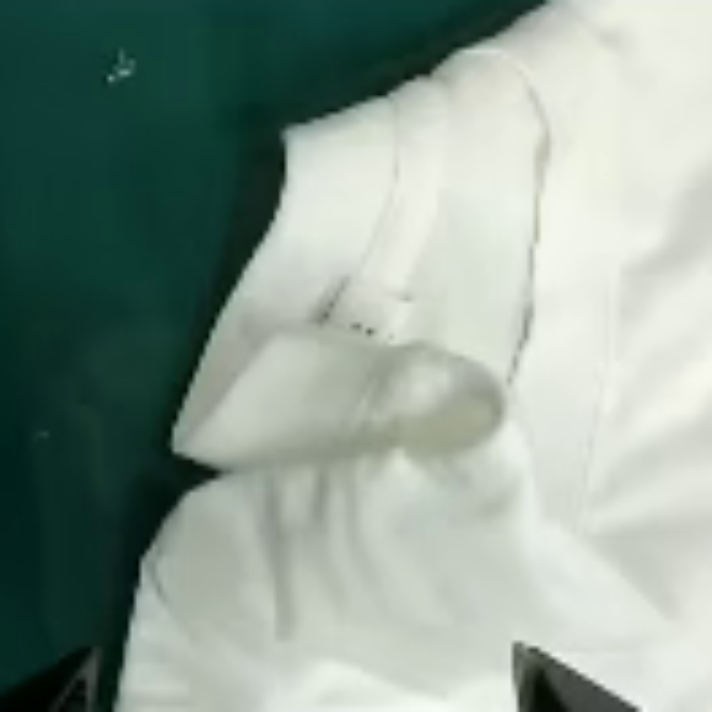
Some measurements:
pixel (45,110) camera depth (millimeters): 254
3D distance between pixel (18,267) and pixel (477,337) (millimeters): 115
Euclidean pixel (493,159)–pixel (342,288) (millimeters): 53
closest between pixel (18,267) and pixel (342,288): pixel (18,267)
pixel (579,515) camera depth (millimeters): 339
